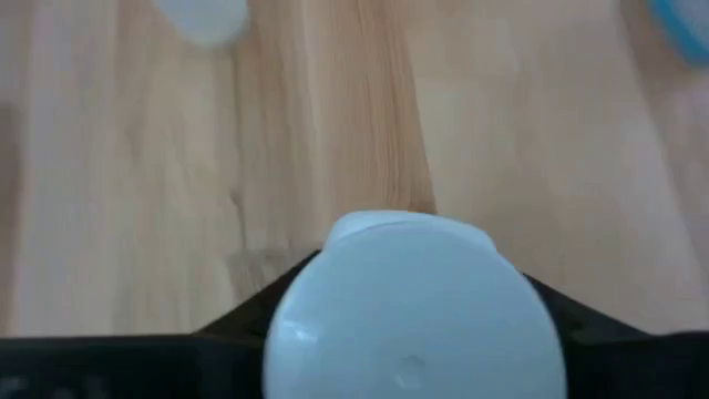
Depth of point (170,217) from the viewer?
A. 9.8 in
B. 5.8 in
B
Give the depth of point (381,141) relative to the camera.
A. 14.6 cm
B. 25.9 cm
A
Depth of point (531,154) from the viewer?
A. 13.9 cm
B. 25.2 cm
A
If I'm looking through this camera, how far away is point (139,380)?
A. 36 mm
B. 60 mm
A
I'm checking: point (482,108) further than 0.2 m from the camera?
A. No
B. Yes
A
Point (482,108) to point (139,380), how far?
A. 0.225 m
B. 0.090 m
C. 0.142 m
C
